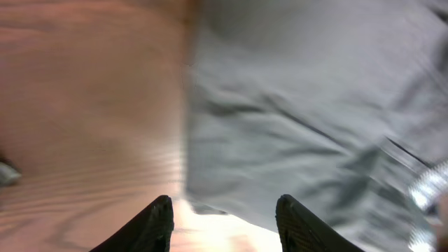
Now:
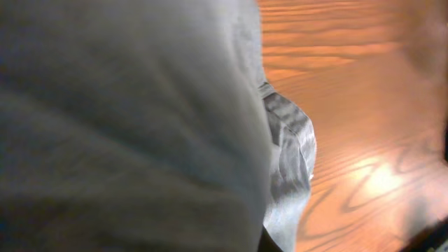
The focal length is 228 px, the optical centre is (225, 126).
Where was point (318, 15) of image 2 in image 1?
out of view
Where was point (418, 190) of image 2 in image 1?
out of view
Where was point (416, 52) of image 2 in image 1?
out of view
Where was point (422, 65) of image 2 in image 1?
out of view
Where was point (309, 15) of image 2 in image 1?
out of view
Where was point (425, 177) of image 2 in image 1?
out of view
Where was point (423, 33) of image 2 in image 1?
out of view
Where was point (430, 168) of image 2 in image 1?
out of view
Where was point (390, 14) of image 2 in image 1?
out of view
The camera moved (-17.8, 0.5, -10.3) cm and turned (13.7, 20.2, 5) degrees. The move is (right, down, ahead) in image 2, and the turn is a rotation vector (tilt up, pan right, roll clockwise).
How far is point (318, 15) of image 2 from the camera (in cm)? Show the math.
Same point in image 1: out of view, so can't triangulate
Estimated depth ≈ 32.2 cm
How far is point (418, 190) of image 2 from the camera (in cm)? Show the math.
Same point in image 1: out of view, so can't triangulate
Estimated depth ≈ 45.0 cm
